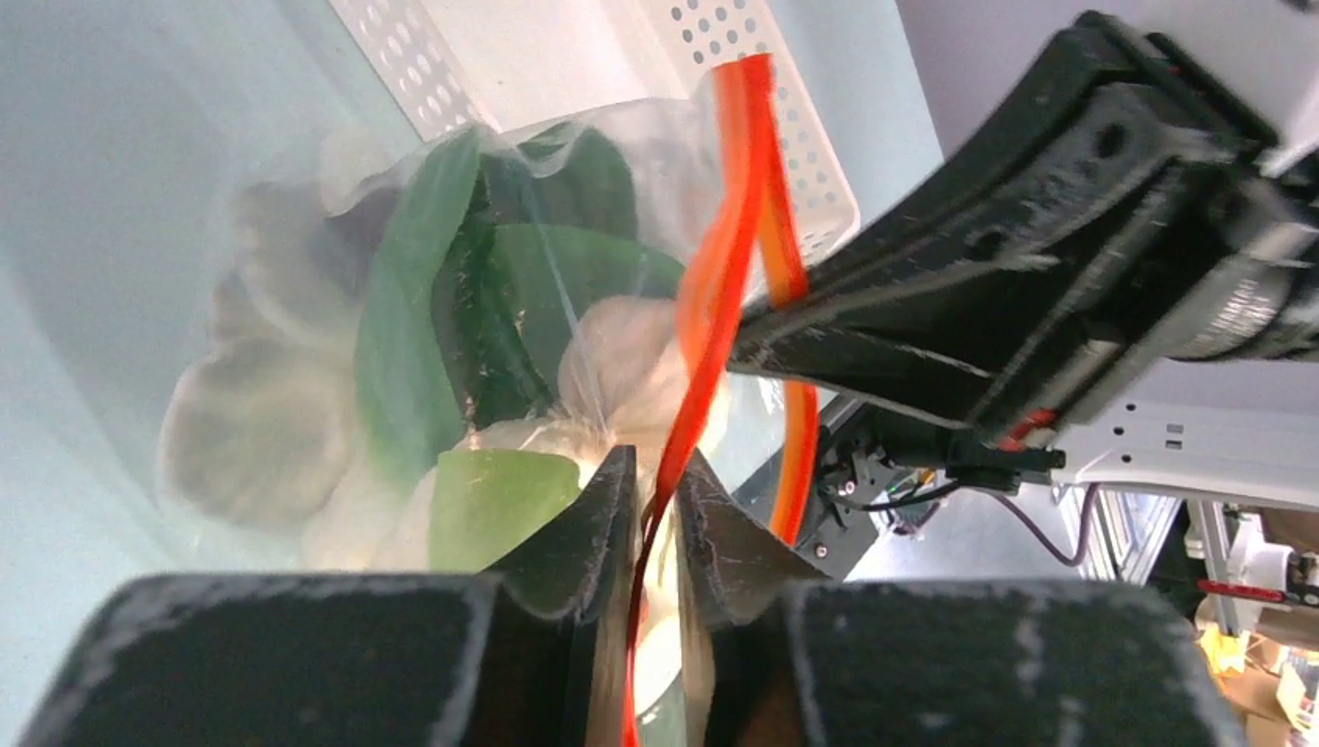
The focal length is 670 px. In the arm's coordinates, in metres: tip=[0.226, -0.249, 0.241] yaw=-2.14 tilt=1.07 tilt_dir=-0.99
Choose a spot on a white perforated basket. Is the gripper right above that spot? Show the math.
White perforated basket: pixel (524, 63)
Where the gripper would land: (382, 436)
Gap right in the picture ≈ 0.073 m
Gap up in the picture ≈ 0.216 m
Picture right, in the arm's axes = (cos(yaw), sin(yaw)) = (cos(-2.14), sin(-2.14)) = (-0.539, -0.842)
Picture up, in the arm's axes = (-sin(yaw), cos(yaw)) = (0.842, -0.539)
Move = gap right · picture right + gap up · picture up = 0.073 · (-0.539, -0.842) + 0.216 · (0.842, -0.539) = (0.143, -0.178) m
Goal = tip + move = (0.226, -0.249) + (0.143, -0.178) = (0.369, -0.427) m
Length of the move = √(0.143² + (-0.178)²) = 0.228 m
Lined up (within 0.02 m)? 0.228 ≥ 0.02, so no
